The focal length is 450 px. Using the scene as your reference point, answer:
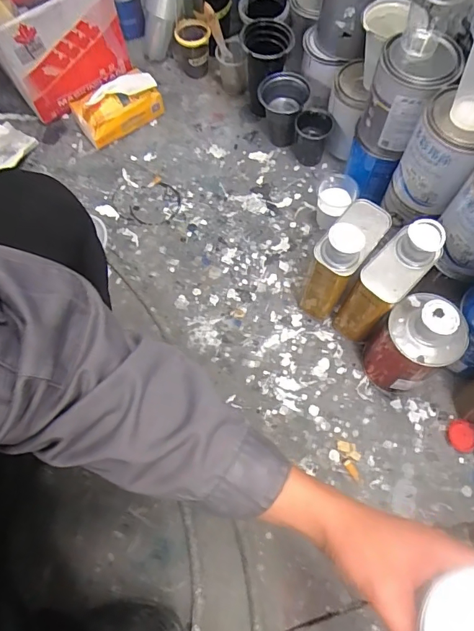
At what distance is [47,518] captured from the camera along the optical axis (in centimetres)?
63.6

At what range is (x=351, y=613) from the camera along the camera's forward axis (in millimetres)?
588

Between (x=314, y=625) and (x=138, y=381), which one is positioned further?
(x=314, y=625)

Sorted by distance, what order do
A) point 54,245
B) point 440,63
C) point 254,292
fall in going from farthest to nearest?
point 254,292
point 440,63
point 54,245

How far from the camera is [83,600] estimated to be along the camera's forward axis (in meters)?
0.599

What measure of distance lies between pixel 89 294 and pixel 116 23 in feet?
2.458

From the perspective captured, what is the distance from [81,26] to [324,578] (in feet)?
3.233

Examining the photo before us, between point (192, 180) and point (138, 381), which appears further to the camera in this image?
point (192, 180)

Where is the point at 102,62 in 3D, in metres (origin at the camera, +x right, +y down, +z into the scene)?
(-0.269, -0.507, 0.896)

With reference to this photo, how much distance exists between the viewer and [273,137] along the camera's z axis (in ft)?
2.943

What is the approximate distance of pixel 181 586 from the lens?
60.2 centimetres

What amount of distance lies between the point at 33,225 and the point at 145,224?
461mm

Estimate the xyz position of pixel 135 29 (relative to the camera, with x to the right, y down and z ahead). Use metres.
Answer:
(-0.224, -0.632, 0.987)

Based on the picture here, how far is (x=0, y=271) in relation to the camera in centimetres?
30.6

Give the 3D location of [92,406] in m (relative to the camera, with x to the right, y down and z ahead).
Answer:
(-0.109, 0.069, 0.336)

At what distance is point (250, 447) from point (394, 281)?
321mm

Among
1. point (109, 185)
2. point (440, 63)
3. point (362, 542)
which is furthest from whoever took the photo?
point (109, 185)

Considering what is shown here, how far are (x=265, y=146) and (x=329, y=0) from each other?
10.19 inches

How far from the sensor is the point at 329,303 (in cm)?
74.4

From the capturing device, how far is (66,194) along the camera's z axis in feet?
1.274

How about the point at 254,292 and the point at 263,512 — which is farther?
the point at 254,292

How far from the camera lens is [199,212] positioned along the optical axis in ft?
2.746

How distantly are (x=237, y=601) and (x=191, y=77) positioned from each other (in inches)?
38.64
